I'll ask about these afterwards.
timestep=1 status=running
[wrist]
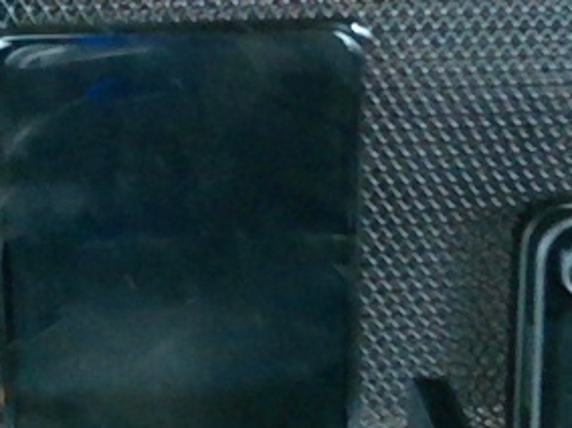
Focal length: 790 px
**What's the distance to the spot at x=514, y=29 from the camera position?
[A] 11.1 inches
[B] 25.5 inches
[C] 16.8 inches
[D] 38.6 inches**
[A]

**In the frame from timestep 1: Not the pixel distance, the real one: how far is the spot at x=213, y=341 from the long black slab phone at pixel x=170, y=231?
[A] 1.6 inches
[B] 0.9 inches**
[B]

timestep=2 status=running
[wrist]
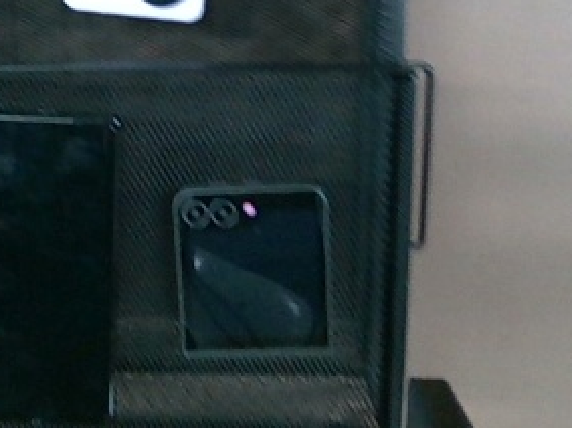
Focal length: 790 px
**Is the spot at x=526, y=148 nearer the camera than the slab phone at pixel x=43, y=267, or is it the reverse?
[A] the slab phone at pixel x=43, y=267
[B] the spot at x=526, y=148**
[A]

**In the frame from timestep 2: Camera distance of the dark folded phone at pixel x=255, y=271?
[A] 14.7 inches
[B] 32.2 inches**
[A]

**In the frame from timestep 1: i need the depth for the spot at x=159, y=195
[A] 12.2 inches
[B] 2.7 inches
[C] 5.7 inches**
[C]

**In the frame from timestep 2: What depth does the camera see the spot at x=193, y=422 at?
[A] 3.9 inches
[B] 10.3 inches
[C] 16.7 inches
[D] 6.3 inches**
[C]

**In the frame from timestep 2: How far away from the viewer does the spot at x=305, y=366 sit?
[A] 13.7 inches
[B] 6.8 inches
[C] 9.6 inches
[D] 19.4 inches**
[D]

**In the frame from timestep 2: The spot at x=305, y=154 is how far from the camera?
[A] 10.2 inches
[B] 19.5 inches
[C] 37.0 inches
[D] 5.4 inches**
[B]

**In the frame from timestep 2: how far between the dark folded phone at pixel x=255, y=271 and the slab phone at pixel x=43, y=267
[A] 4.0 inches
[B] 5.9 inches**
[A]

